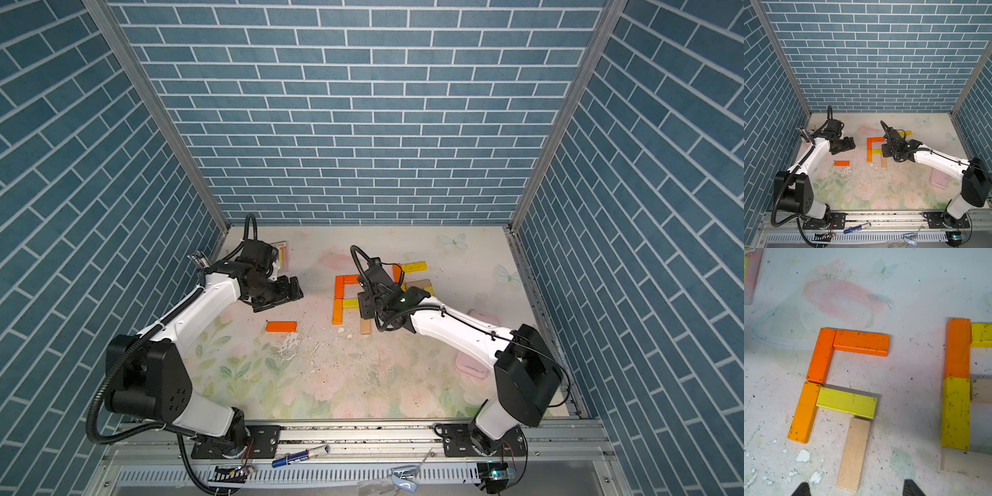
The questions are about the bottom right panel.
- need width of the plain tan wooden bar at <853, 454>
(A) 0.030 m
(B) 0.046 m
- (A) 0.030 m
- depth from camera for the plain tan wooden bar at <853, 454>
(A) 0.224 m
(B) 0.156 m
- (A) 0.224 m
